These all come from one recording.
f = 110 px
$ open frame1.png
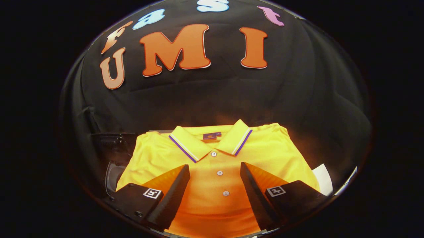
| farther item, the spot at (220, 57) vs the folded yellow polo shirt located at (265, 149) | The spot at (220, 57) |
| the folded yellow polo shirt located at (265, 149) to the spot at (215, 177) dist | 10.6cm |
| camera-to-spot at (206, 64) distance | 46.5cm |
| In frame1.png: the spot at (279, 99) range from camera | 60.5cm |
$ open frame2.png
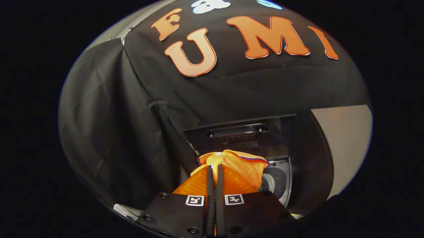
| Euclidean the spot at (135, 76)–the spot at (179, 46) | 42.4cm |
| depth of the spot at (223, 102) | 68.9cm |
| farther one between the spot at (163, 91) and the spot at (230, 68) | The spot at (163, 91) |
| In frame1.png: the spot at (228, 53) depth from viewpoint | 43.7cm |
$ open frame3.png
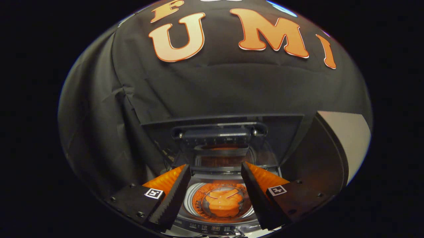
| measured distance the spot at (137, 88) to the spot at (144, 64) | 18.0cm |
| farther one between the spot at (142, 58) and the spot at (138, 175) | The spot at (138, 175) |
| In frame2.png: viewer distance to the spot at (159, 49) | 49.1cm |
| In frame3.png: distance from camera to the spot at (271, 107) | 54.1cm |
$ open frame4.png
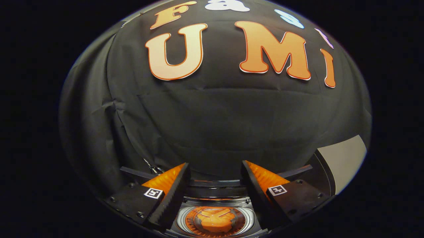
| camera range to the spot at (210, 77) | 42.1cm |
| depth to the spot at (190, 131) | 59.5cm |
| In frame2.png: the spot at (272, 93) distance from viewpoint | 53.3cm |
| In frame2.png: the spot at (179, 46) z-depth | 46.1cm |
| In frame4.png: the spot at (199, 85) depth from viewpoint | 45.0cm |
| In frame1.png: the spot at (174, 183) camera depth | 9.0cm |
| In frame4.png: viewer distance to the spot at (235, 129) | 54.6cm |
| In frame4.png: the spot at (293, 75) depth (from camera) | 35.1cm |
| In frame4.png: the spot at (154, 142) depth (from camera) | 68.2cm |
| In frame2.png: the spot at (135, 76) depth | 56.7cm |
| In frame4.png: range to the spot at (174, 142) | 66.4cm |
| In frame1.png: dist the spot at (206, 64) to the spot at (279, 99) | 52.1cm |
